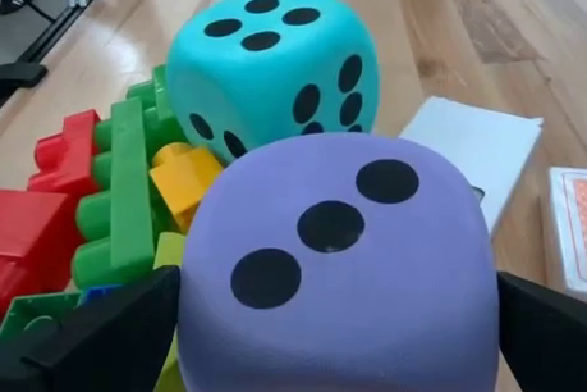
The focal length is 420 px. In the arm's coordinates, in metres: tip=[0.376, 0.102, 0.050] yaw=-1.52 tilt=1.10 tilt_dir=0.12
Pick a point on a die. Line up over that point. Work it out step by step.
Die: at (333, 277)
Spot straight below the gripper: (335, 284)
Gap right in the picture ≈ 0.000 m
Gap up in the picture ≈ -0.009 m
Picture right, in the arm's axes = (cos(yaw), sin(yaw)) = (cos(-1.52), sin(-1.52)) = (0.051, -0.999)
Picture up, in the arm's axes = (-sin(yaw), cos(yaw)) = (0.999, 0.051)
Move = gap right · picture right + gap up · picture up = 0.000 · (0.051, -0.999) + (-0.009) · (0.999, 0.051) = (-0.009, 0.000) m
Target = tip + move = (0.376, 0.102) + (-0.009, 0.000) = (0.367, 0.102) m
Distance to move = √((-0.009)² + 0.000²) = 0.009 m
Lined up already (within 0.02 m)? 0.009 < 0.02, so yes
